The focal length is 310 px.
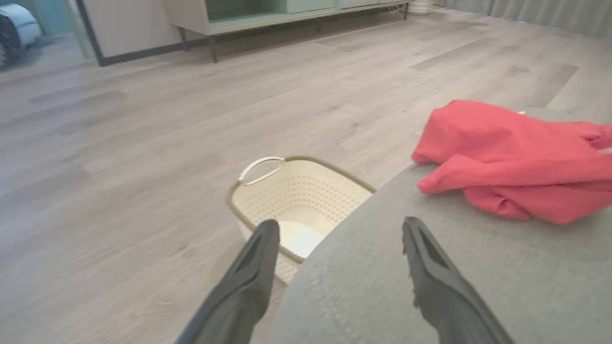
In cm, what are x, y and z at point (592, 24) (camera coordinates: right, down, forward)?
(258.7, -135.9, 260.7)

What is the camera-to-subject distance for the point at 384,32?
2399 millimetres

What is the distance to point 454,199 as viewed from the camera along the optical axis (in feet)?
0.871

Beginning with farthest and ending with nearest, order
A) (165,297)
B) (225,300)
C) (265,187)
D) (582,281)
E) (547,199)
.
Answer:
(265,187) → (165,297) → (547,199) → (582,281) → (225,300)

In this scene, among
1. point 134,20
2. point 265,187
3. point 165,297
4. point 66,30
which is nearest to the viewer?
point 165,297

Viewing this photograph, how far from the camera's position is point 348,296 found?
21.5 cm

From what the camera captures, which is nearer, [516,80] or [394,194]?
[394,194]

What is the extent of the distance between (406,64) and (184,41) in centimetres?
130.7

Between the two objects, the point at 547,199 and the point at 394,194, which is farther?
the point at 394,194

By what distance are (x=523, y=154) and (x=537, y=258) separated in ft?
0.274

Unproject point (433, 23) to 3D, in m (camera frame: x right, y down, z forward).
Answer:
(1.120, -1.315, 2.758)

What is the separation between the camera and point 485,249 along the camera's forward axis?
21.6 cm

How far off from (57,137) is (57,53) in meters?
1.208

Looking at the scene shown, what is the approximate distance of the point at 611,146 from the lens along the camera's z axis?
0.737 feet

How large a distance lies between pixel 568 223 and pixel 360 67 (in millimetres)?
1617

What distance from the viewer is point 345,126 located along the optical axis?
1161 mm

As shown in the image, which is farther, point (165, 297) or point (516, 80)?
point (516, 80)

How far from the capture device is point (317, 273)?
24.5cm

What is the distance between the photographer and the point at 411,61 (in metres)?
1.821

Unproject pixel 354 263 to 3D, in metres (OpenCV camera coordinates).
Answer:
(0.037, 0.071, 0.234)

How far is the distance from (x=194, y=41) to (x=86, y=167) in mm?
1305

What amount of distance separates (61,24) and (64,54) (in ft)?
2.103

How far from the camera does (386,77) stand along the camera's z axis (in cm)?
160.3
